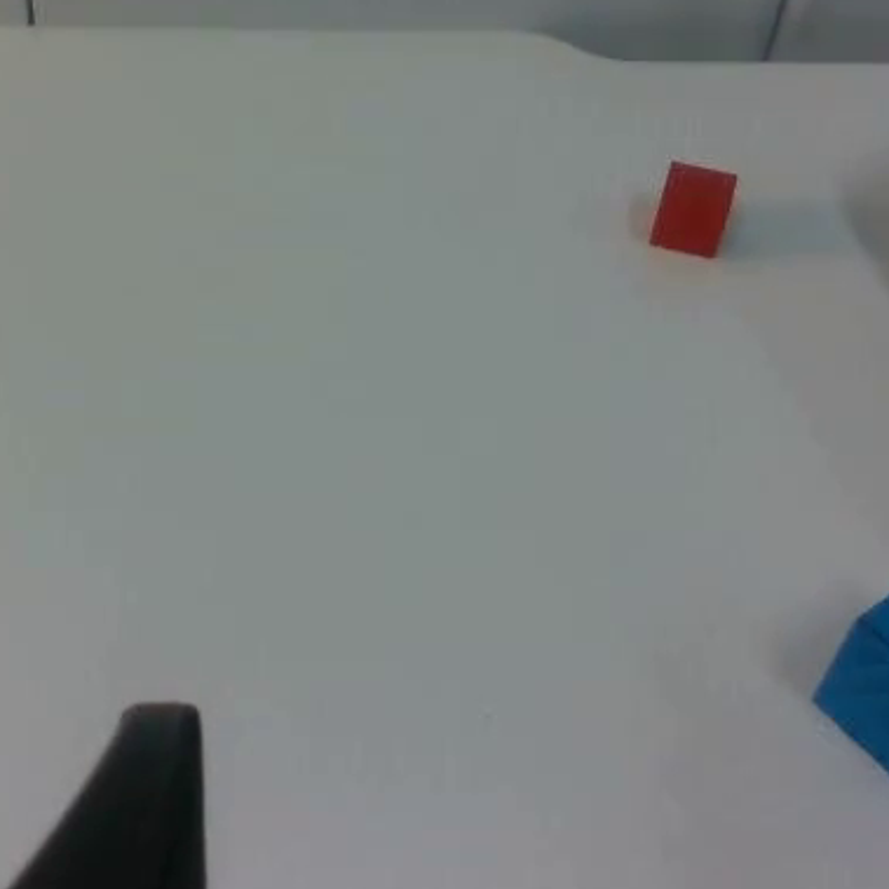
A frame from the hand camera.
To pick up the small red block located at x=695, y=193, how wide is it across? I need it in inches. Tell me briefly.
The true width of the small red block located at x=695, y=193 is 1.1 in.

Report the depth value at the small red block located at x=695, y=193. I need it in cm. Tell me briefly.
The small red block located at x=695, y=193 lies at roughly 63.1 cm from the camera.

